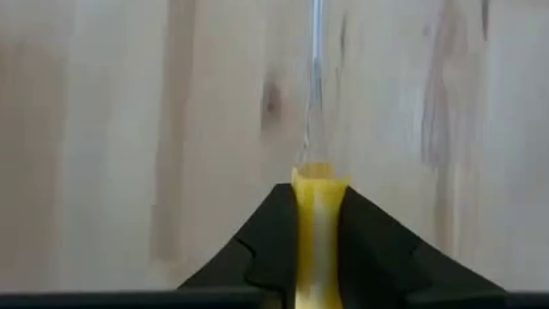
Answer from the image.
1. How far back from the lens is the spot at 276,234 in inches? No need to be exact.
Roughly 3 inches from the viewpoint.
2. How far off is the spot at 446,36 from whoever took this picture in inches? No need to be exact.
Looks like 6 inches.
3. What's the depth to the spot at 285,112 in inches? No need to be exact.
The camera is 7 inches from the spot at 285,112.
